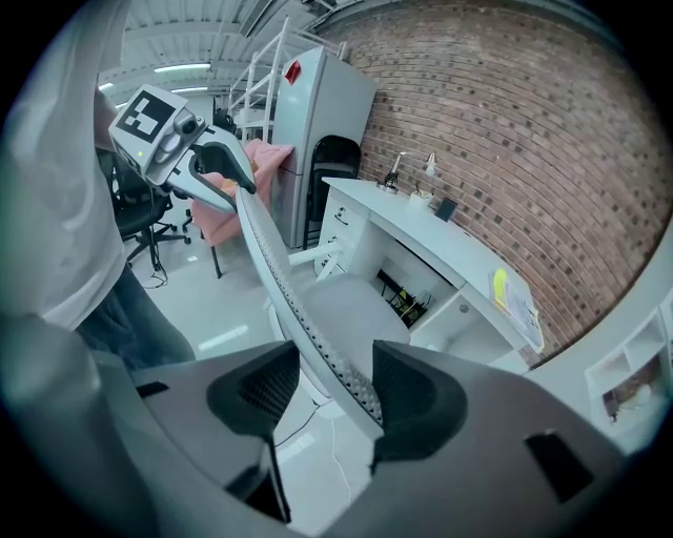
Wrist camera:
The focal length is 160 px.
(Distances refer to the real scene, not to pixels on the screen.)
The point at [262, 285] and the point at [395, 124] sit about 1547mm from each other.
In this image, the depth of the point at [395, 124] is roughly 903mm.
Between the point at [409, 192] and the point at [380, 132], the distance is 553mm.
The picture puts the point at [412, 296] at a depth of 1191mm.
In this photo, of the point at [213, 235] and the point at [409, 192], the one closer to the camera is the point at [213, 235].
